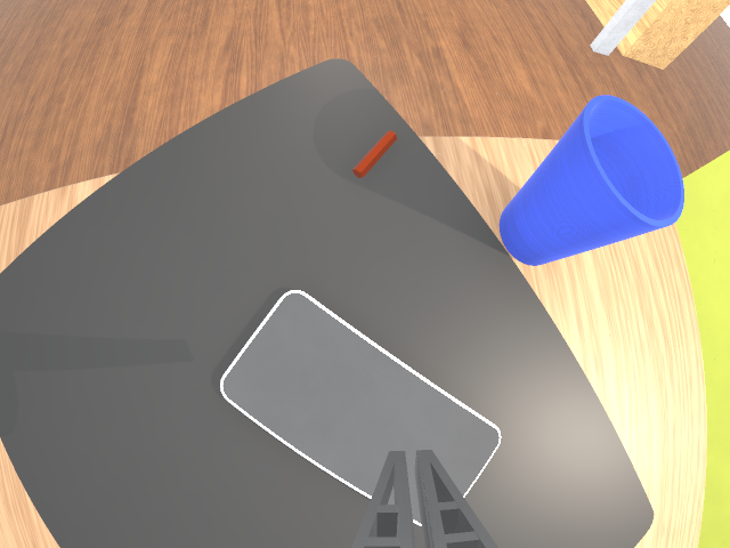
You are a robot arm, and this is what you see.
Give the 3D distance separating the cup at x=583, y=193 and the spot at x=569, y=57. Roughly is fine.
Somewhere around 152 centimetres.
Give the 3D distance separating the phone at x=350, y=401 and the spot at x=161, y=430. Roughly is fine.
Somewhere around 12 centimetres.
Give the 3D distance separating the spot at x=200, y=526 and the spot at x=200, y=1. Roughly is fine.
Somewhere around 156 centimetres.
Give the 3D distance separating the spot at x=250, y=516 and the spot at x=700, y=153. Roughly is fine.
Somewhere around 208 centimetres.
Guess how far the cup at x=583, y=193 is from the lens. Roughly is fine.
14 centimetres, roughly.
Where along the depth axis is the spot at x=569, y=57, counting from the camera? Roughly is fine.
The depth is 117 centimetres.
